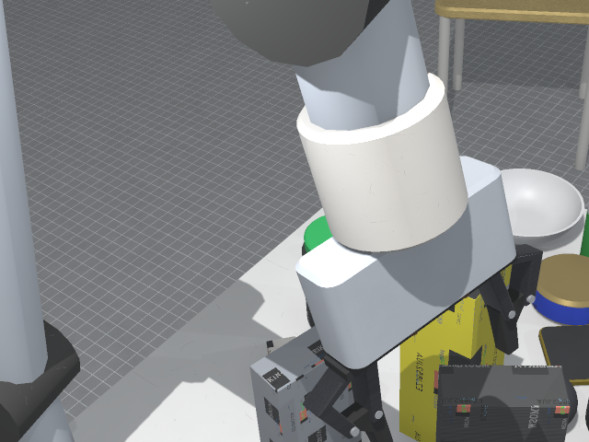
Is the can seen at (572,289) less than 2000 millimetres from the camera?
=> Yes
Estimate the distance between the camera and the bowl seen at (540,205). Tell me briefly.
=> Estimated at 1117 millimetres.
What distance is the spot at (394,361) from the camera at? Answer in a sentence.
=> I'd say 940 millimetres.
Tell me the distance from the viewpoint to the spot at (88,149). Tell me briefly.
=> Approximately 2741 millimetres.
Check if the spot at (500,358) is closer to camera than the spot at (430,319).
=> No
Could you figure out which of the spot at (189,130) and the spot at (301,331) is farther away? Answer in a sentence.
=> That would be the spot at (189,130).
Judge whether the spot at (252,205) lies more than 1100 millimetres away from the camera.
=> Yes
